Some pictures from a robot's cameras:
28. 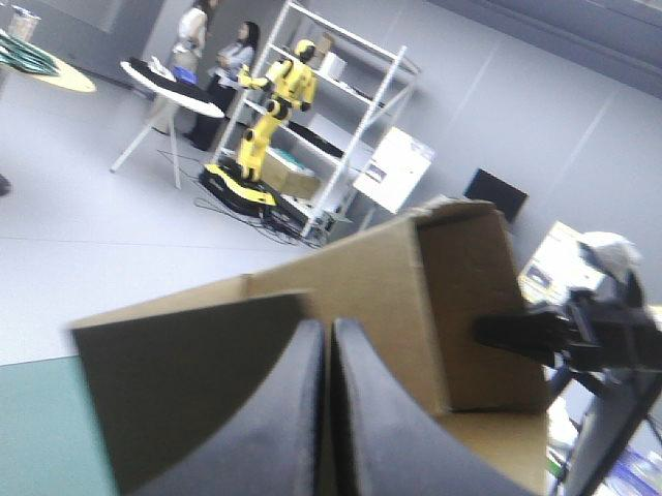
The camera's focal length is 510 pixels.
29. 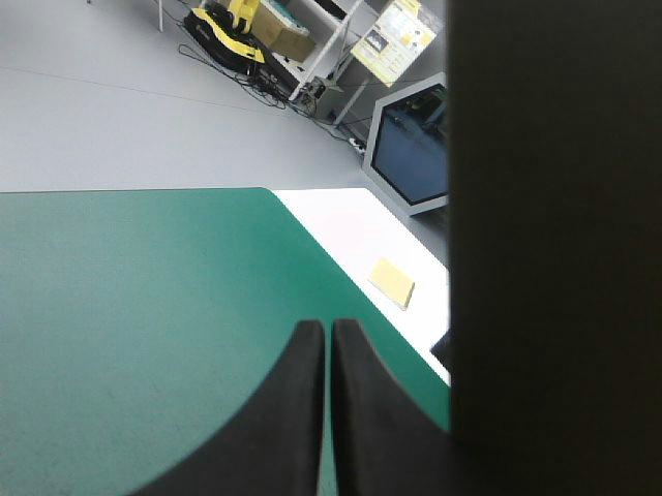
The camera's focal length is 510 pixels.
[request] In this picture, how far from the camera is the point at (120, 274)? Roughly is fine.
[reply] Roughly 60 cm from the viewpoint.
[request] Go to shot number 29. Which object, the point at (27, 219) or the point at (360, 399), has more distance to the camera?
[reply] Farther: the point at (27, 219)
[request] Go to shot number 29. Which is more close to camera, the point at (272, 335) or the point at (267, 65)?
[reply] The point at (272, 335) sits closer.
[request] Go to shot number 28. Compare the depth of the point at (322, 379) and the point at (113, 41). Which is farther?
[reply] The point at (113, 41).
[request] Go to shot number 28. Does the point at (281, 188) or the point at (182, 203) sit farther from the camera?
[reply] Farther: the point at (281, 188)
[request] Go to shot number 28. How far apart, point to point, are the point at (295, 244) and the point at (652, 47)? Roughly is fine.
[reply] Best guess: 302 cm.
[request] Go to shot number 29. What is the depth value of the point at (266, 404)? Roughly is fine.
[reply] About 8 cm from the camera.
